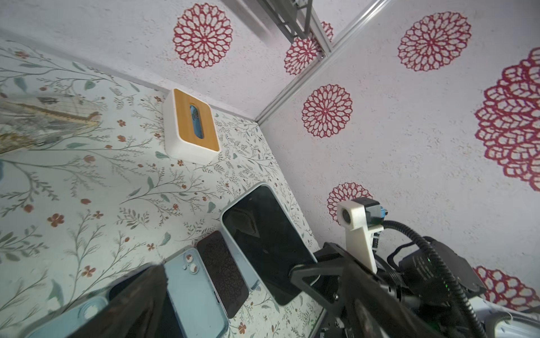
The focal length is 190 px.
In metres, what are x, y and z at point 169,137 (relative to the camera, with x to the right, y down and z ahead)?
(-0.196, -0.066, 0.440)

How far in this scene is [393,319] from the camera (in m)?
0.062

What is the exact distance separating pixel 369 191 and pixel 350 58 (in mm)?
494

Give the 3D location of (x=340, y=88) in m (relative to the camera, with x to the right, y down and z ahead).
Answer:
(0.352, -0.302, 0.771)

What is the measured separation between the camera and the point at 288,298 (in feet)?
0.806

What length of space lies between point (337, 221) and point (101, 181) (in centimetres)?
77.4

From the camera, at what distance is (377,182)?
27.27 inches

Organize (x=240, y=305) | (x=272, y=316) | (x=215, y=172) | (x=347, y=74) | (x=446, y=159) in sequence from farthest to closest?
(x=347, y=74), (x=446, y=159), (x=215, y=172), (x=272, y=316), (x=240, y=305)

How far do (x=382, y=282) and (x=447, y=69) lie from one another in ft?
2.259

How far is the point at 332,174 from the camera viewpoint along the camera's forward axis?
31.05 inches

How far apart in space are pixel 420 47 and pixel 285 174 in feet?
2.092

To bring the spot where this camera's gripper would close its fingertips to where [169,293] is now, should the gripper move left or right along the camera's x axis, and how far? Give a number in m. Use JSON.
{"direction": "left", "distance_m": 0.135}

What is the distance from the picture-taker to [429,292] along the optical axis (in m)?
0.232

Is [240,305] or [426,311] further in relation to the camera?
[240,305]

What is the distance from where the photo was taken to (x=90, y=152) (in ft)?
1.088

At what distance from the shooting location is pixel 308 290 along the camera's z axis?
244 mm

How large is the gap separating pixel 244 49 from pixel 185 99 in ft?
0.883

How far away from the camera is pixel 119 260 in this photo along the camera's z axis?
28.5cm

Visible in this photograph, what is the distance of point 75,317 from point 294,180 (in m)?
0.785

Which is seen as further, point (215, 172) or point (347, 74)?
point (347, 74)

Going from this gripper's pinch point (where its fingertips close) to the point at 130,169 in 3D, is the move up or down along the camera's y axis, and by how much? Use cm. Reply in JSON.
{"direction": "up", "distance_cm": 4.7}

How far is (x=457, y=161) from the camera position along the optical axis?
1.864ft

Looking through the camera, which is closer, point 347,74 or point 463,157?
point 463,157

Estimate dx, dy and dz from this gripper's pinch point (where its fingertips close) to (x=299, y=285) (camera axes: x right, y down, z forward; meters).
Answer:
(0.059, 0.091, 0.148)

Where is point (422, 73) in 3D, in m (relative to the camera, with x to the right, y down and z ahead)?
(0.552, -0.286, 0.617)

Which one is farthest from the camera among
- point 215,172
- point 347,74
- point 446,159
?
point 347,74

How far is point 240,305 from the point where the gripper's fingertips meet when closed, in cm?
35.1
